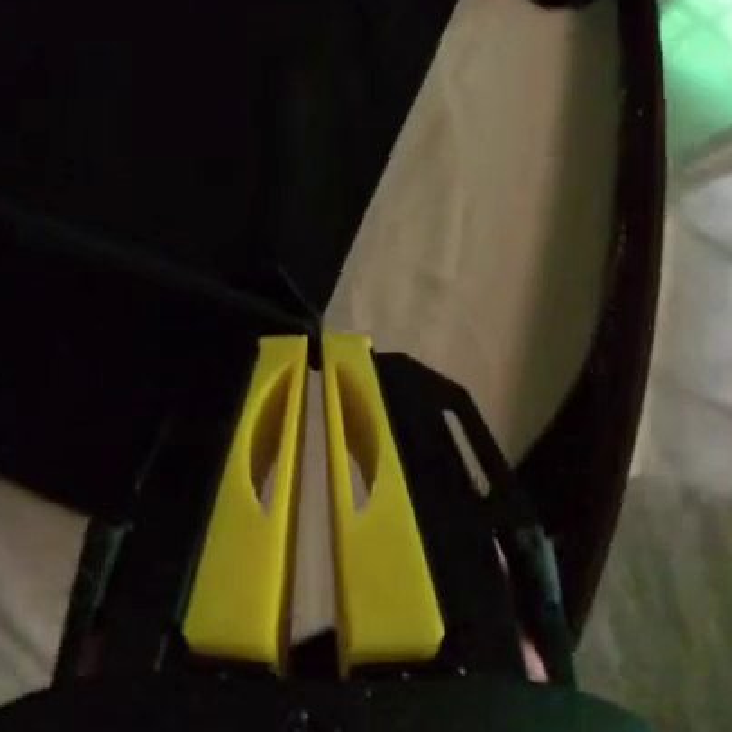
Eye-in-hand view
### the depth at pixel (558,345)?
31.5cm

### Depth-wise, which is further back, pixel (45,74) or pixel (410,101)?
pixel (410,101)

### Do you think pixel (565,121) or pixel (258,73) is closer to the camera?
pixel (258,73)

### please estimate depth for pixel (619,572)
25.2cm

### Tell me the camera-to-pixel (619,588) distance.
25.2cm

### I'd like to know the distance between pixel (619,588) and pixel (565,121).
31.1cm

